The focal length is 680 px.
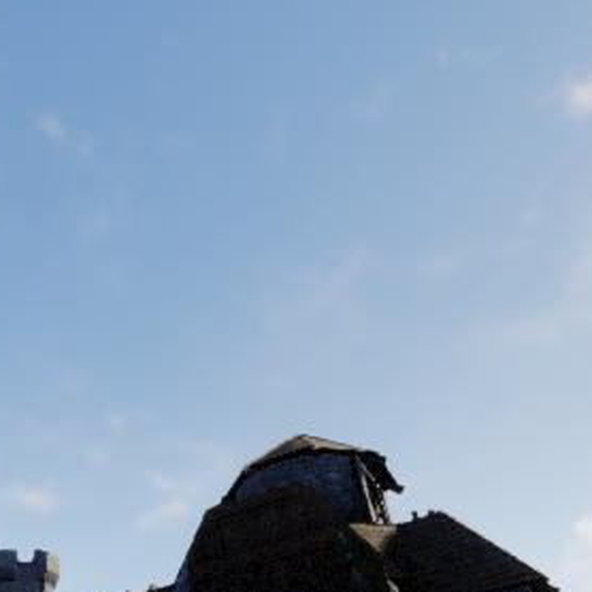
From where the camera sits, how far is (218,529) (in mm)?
19158

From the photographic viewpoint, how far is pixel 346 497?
74.3 feet

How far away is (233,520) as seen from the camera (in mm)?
19160

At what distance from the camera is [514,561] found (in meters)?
18.8

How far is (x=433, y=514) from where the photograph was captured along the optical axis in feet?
72.0
